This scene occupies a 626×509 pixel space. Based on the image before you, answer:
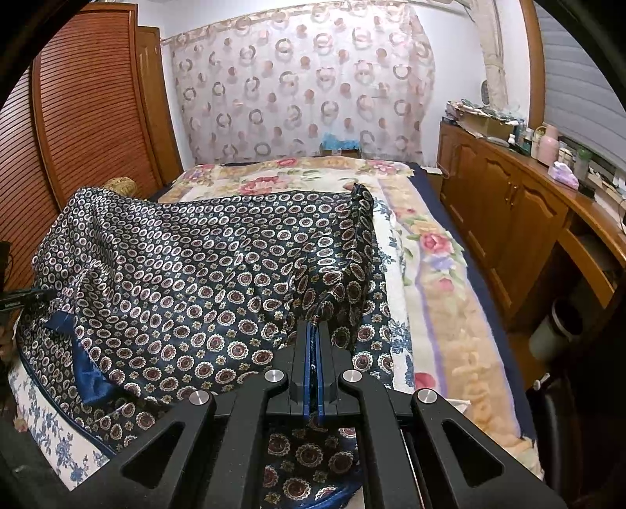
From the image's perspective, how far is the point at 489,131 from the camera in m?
0.96

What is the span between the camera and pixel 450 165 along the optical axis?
1.52 meters

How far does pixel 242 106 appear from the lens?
1714 mm

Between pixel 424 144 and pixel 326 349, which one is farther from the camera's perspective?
pixel 424 144

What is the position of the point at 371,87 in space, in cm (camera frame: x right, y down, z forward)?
(47.1, -142.0, 147.4)

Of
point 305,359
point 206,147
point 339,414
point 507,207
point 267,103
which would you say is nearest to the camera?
point 339,414

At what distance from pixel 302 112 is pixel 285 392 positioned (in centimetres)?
212.0

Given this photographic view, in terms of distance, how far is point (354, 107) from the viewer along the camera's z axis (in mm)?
1624

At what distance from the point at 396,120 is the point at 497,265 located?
1361 millimetres

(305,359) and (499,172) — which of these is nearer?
(305,359)

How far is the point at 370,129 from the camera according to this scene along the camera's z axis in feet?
5.62

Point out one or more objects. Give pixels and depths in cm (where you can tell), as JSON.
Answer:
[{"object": "louvred wardrobe", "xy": [90, 109]}, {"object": "wooden cabinet", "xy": [509, 219], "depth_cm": 87.3}, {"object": "blue-and-white floral sheet", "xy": [51, 435]}, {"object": "flowered blanket", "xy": [438, 250]}]

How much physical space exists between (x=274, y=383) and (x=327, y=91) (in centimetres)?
209.2

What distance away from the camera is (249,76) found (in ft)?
5.00

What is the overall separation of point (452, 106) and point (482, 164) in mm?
611

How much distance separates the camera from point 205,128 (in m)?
1.87

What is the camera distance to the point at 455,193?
150.2 cm

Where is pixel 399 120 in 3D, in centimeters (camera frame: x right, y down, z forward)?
(71.2, -119.7, 160.4)
